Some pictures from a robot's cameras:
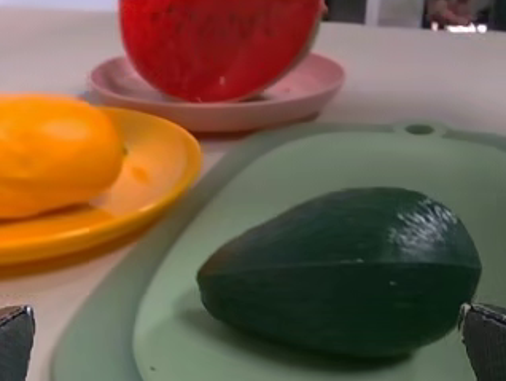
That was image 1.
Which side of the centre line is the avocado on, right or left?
right
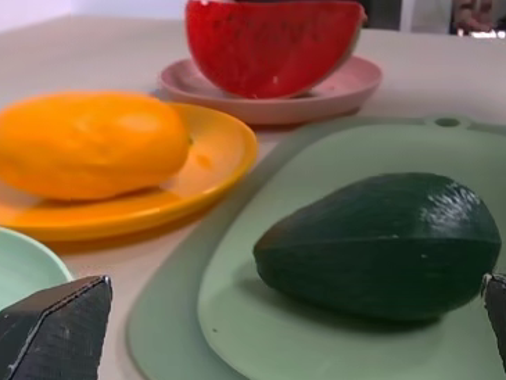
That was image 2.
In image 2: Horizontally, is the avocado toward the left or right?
right
